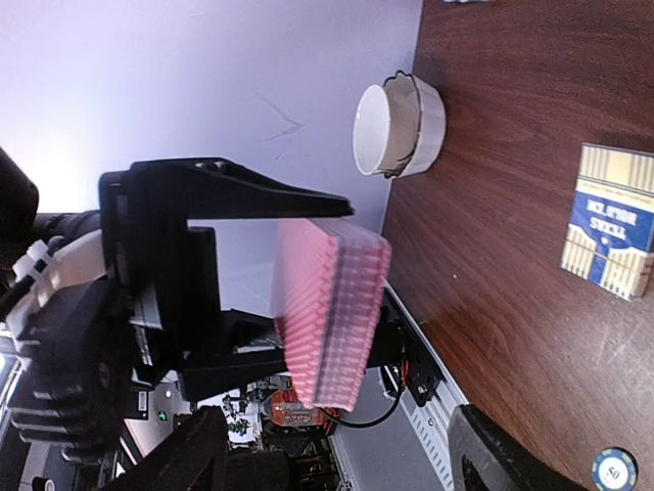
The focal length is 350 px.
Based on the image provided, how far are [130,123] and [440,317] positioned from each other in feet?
1.701

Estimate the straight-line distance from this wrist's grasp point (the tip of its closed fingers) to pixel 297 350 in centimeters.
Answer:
3.9

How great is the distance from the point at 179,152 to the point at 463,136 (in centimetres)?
40.6

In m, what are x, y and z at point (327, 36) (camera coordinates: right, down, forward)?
(-0.007, -0.307, 0.454)

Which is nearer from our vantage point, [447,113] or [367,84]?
[447,113]

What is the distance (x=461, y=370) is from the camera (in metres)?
0.354

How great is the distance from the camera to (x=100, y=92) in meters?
0.408

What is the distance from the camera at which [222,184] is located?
123 mm

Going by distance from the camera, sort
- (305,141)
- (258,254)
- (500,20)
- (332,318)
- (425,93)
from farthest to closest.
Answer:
(258,254)
(305,141)
(425,93)
(500,20)
(332,318)

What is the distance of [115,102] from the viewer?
42.4 cm

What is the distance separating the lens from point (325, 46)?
46.1 centimetres

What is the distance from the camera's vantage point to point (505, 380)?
285 millimetres

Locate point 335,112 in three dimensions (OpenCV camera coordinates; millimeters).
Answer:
(6, -204, 517)

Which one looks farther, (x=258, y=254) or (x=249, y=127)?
(x=258, y=254)

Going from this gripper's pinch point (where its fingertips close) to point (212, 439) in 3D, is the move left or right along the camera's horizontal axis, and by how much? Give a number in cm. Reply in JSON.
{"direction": "left", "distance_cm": 3.7}

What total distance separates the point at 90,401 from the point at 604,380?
287mm

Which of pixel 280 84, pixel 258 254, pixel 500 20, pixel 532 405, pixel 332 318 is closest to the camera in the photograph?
pixel 332 318

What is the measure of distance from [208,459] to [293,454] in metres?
3.413

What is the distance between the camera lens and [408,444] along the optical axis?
0.446m

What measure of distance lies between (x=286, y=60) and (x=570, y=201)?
1.376 feet

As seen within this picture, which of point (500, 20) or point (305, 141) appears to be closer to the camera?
point (500, 20)

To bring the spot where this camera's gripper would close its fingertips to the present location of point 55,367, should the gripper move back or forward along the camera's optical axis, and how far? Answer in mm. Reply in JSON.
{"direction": "back", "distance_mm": 39}

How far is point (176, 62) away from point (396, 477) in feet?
2.384

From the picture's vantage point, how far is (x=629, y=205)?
0.157 m

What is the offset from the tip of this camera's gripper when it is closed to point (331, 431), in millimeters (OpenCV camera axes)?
(-3, 425, 705)

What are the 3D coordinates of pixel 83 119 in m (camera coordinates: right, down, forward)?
(-0.386, -0.192, 0.419)

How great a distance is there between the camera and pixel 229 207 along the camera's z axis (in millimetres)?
126
